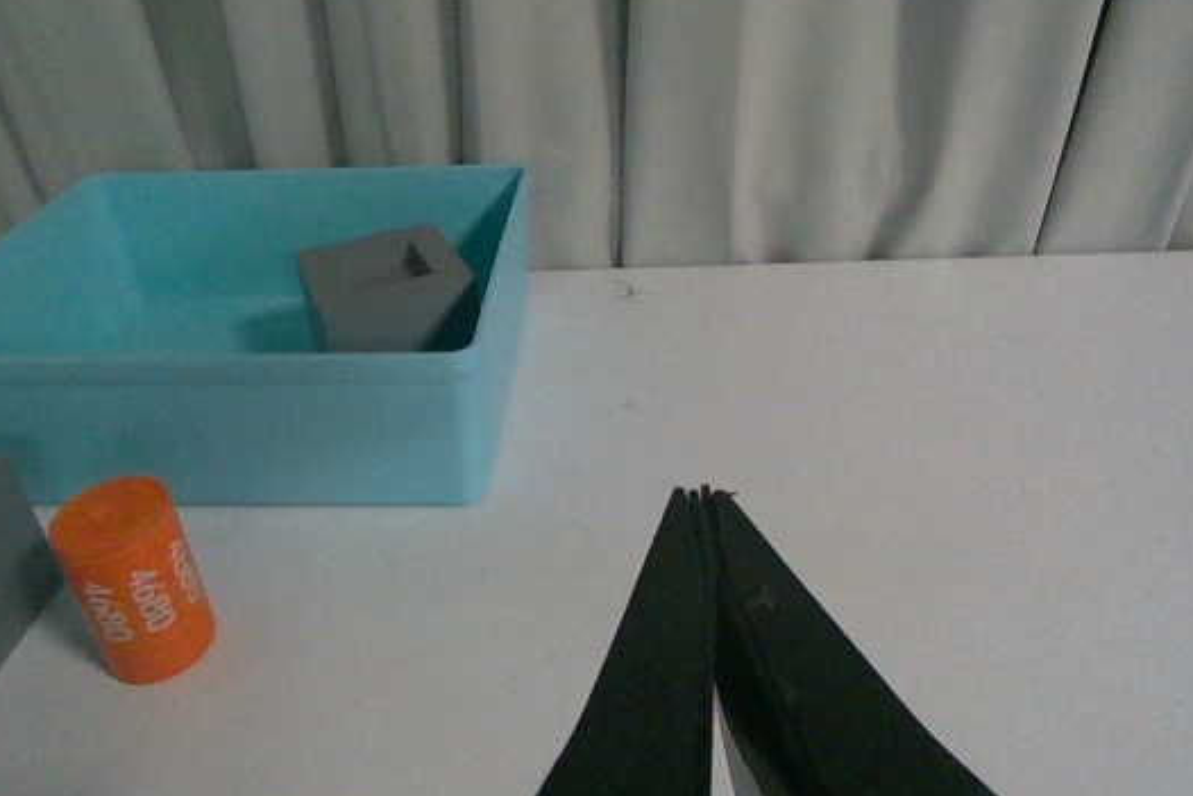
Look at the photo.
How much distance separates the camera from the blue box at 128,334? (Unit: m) Roughly 0.645 meters
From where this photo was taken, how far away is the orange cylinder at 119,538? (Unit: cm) Roughly 36.0 centimeters
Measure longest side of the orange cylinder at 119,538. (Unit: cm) Roughly 9.1 centimeters
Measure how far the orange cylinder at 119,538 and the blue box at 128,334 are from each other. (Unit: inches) Roughly 12.9 inches
